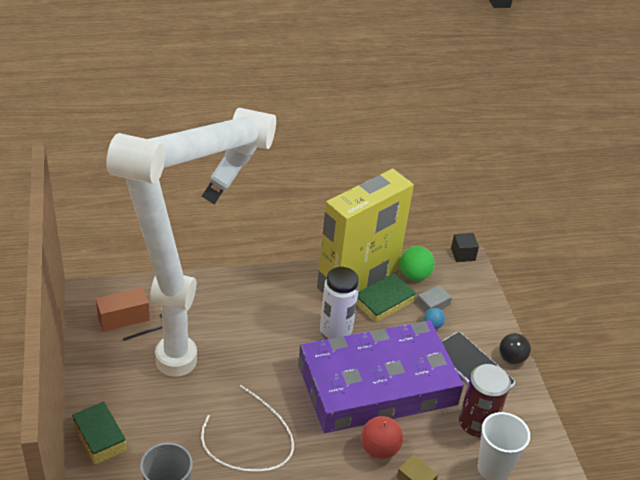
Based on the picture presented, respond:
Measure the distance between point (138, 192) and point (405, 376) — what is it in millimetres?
606

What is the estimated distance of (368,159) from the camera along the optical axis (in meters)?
3.41

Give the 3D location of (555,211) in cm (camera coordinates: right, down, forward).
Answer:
(79.9, -9.7, 328.3)

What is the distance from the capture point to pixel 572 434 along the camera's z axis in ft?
8.54

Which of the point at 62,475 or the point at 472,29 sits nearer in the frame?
the point at 62,475

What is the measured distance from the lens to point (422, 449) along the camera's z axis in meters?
1.61

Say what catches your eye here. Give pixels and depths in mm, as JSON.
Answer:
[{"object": "cup", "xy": [505, 438], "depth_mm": 1583}, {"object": "can", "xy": [483, 397], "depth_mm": 1565}]

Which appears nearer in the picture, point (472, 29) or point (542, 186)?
point (542, 186)

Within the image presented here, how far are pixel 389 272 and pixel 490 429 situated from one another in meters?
0.44

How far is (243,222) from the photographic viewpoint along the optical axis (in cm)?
312.3

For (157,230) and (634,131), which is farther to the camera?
(634,131)

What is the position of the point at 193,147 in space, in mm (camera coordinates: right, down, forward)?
(-176, -129, 1348)

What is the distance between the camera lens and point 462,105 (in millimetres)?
3703

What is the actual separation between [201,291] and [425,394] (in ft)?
1.58

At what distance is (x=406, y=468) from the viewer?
1552 mm

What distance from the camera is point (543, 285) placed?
118.71 inches

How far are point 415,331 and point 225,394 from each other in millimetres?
355

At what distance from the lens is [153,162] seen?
4.065ft
